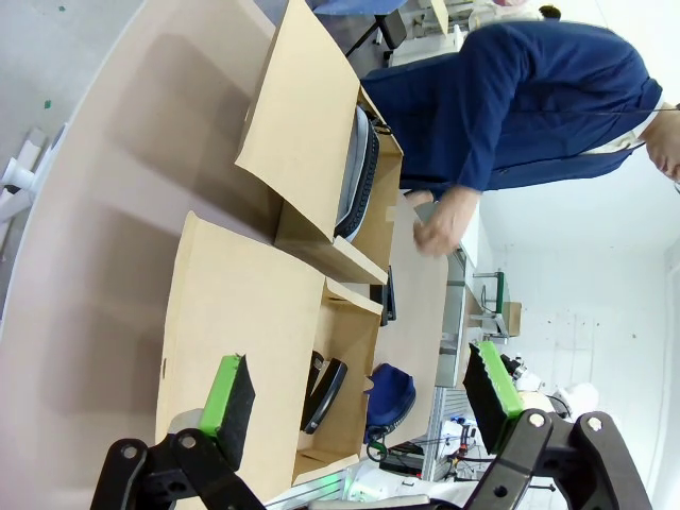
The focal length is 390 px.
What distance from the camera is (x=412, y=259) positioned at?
3.116 ft

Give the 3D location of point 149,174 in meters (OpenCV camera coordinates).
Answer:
(-0.175, -0.079, 0.319)

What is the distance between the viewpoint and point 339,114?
1.459ft

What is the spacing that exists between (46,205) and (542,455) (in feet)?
1.081

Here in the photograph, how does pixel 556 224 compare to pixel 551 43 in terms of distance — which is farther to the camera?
pixel 556 224

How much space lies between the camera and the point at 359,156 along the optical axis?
49.0cm

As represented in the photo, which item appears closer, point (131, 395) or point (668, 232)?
point (131, 395)

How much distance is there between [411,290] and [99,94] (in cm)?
81.9

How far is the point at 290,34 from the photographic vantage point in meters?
0.339

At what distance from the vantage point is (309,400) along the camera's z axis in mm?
523

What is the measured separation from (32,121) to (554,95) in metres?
1.349

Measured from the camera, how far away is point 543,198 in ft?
9.708

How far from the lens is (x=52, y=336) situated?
0.778 feet

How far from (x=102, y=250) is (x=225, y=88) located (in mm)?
229

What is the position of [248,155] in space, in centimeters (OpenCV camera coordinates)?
(-7.3, -8.4, 29.4)

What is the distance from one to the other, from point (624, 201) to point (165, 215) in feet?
11.475

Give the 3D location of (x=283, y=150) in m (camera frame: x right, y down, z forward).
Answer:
(-0.052, -0.101, 0.342)

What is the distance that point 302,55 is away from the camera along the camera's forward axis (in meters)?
0.362

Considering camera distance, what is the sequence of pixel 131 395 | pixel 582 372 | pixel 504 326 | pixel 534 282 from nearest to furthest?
pixel 131 395, pixel 504 326, pixel 582 372, pixel 534 282

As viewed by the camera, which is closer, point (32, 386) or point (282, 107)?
point (32, 386)

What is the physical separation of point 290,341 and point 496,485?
0.321m

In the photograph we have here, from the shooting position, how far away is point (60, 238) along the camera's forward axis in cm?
24.5

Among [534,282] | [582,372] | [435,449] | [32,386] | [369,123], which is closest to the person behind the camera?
[32,386]
